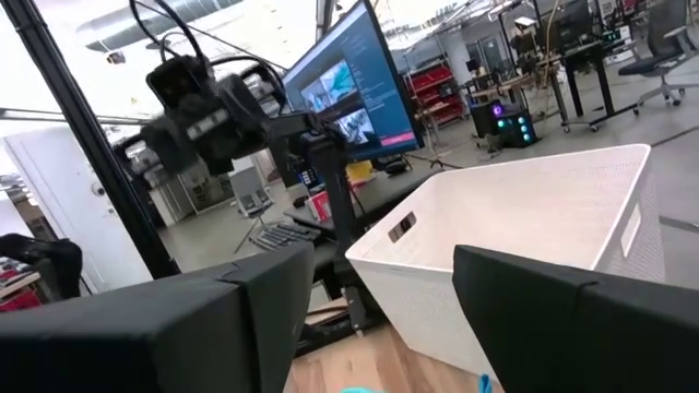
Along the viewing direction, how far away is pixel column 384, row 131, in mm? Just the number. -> 1097
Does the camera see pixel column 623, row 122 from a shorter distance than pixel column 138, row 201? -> no
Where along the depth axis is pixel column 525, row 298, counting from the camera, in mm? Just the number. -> 79
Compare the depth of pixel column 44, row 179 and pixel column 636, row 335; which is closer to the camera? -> pixel column 636, row 335
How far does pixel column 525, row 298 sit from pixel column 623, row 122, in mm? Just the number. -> 5388
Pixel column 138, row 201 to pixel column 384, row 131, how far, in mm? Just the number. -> 697
